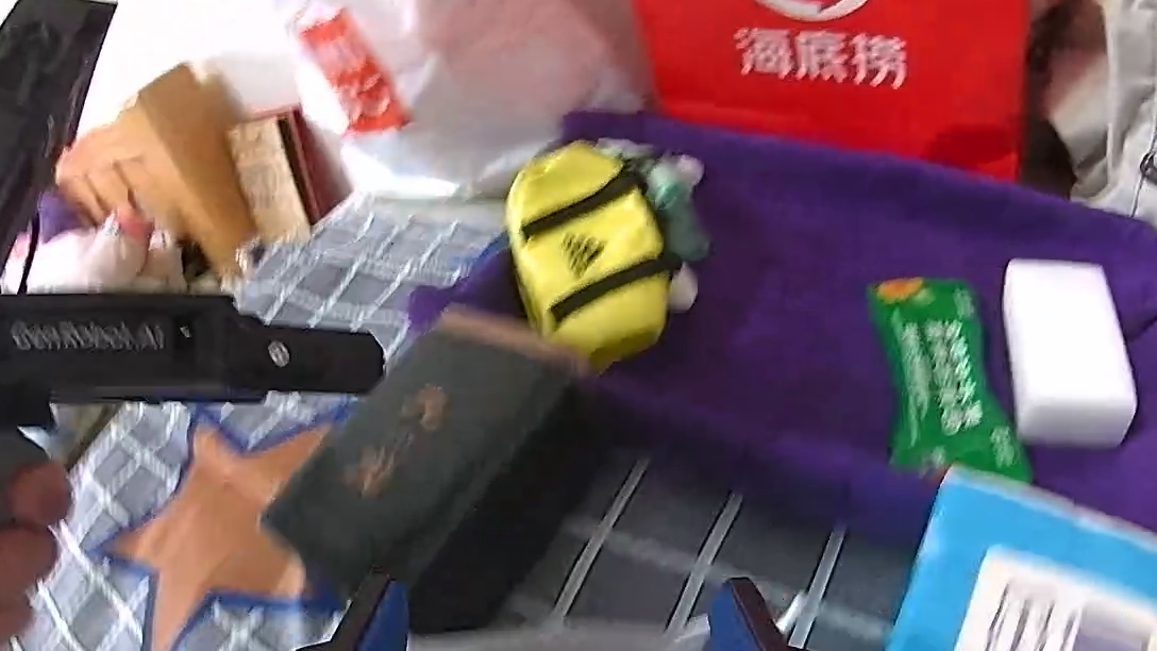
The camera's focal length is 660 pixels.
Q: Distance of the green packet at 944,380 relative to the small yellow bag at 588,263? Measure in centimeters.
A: 16.7
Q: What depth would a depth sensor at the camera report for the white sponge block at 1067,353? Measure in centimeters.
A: 20.0
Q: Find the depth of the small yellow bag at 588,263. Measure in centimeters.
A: 29.3
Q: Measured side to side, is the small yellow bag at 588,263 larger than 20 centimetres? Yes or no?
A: No
